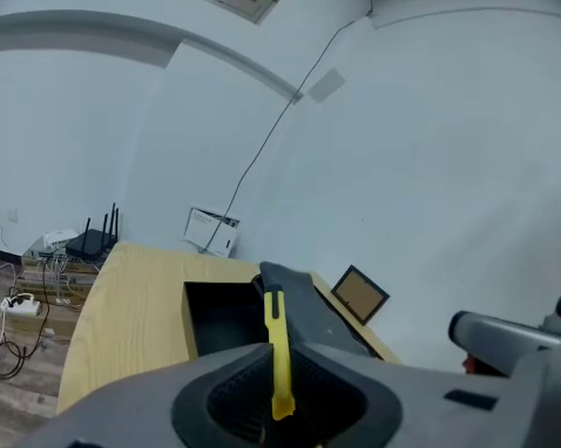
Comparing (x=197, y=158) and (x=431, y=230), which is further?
(x=197, y=158)

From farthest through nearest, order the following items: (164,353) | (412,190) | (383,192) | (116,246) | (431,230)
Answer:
(383,192) → (412,190) → (431,230) → (116,246) → (164,353)

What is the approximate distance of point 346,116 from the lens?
70.2 cm

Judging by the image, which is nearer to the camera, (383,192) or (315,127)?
(383,192)

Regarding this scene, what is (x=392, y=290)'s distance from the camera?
40.4cm

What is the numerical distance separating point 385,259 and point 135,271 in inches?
23.08

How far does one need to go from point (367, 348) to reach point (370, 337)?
0.22 meters

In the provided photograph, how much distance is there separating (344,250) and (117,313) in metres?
0.58

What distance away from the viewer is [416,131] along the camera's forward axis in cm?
45.8

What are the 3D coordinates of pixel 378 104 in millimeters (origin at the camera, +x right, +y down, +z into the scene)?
(371, -472, 588)

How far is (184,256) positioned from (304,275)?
27.2 cm

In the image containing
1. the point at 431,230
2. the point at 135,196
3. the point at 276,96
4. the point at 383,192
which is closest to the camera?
the point at 431,230

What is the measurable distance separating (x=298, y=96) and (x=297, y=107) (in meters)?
0.06

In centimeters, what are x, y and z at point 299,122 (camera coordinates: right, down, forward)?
(10.5, -55.9, 92.7)

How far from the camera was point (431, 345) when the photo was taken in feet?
0.92

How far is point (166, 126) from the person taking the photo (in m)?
0.69

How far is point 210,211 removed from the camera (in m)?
0.93

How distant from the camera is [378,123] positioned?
1.879ft

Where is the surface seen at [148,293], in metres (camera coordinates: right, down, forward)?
(-0.211, 0.104, 0.227)

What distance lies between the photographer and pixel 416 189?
1.404 ft

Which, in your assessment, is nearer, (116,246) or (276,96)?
(116,246)

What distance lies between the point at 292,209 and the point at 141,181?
0.73 m

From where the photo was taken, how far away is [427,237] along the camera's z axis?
37.4cm
